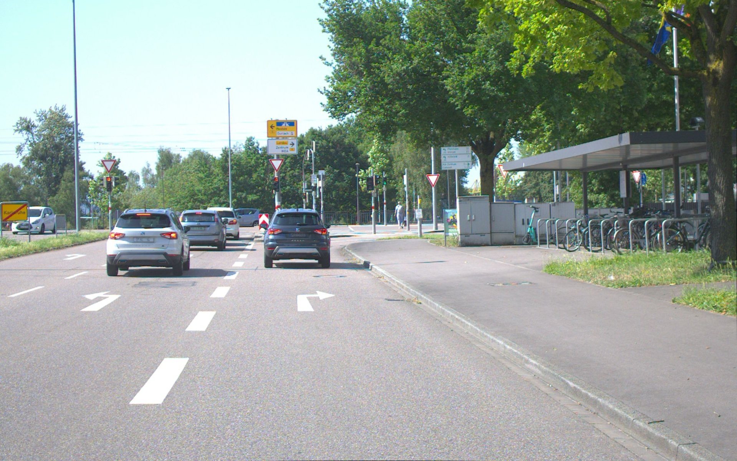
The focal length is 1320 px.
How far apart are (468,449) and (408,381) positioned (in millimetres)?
3378

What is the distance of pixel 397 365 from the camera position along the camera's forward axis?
1306cm

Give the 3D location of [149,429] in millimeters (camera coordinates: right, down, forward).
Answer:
(-1517, 1415, 9217)

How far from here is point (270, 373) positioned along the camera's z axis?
12378mm

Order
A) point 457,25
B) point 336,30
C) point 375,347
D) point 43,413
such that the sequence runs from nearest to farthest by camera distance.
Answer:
1. point 43,413
2. point 375,347
3. point 457,25
4. point 336,30

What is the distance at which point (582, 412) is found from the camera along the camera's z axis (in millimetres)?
10165

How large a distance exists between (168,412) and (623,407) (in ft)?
11.2

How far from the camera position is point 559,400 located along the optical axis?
1076cm

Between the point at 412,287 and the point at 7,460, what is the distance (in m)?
17.7

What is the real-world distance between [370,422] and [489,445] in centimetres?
112

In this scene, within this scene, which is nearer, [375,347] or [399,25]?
[375,347]

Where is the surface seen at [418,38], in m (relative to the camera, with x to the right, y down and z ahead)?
(1.87, -6.51, 46.20)

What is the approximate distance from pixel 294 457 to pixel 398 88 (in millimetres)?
36870

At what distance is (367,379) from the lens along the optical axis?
12.1 metres

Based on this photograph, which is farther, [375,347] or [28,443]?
[375,347]

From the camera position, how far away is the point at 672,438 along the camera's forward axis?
27.1ft

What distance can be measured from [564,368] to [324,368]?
93.8 inches

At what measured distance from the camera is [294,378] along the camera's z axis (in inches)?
476

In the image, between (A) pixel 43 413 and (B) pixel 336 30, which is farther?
(B) pixel 336 30

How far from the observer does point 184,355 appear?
1386 centimetres

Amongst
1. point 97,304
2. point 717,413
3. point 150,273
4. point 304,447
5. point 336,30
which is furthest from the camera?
point 336,30

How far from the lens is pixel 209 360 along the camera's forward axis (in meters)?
13.3

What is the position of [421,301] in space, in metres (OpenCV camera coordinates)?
(0.93, 1.26, 22.10)
